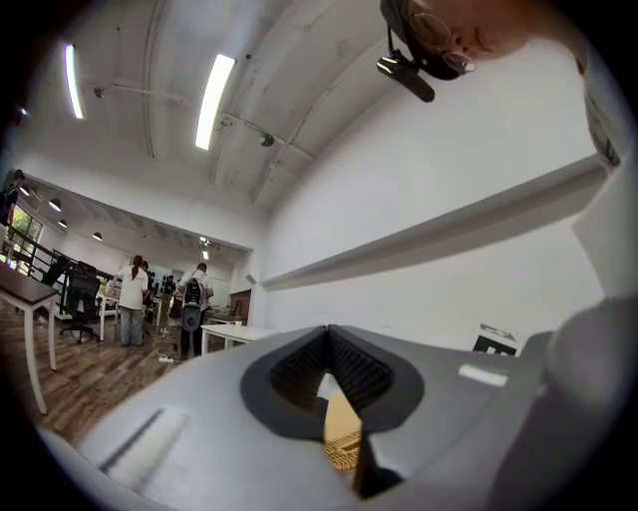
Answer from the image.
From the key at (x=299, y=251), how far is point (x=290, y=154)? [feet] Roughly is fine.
The camera can't see the key from here.
